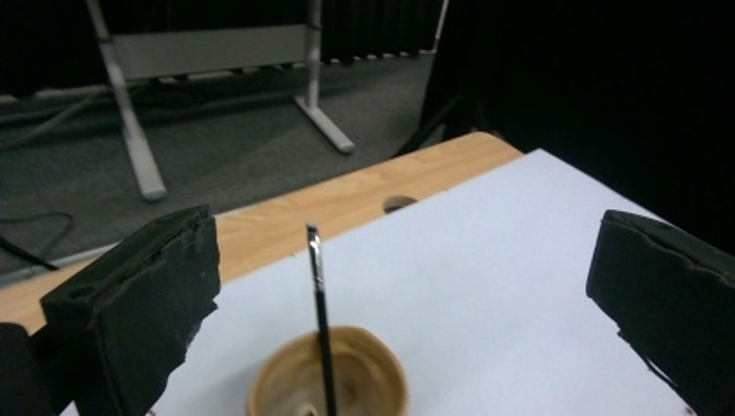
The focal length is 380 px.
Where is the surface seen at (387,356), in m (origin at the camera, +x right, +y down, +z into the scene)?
(0.010, 0.078, 0.199)

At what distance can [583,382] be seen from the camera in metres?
0.283

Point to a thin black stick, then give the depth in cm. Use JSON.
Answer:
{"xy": [325, 338], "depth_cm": 20.0}

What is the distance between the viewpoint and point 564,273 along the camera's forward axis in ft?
1.198

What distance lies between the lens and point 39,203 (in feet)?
3.912

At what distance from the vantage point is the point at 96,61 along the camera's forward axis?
166.5 centimetres

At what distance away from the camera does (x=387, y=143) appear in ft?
5.531

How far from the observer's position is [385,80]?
2.203 meters

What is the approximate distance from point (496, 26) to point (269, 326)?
50.75 inches

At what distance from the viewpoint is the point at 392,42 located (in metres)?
2.380

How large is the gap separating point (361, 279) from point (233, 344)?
0.374ft

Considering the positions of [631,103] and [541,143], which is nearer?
[631,103]

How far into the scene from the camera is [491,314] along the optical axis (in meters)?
0.319

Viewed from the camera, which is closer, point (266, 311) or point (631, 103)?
point (266, 311)

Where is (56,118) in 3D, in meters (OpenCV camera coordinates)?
(-1.237, -0.357, 1.483)

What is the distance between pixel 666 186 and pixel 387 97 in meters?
1.340

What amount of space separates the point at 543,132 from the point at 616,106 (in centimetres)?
25.2

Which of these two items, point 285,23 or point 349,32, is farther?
point 349,32
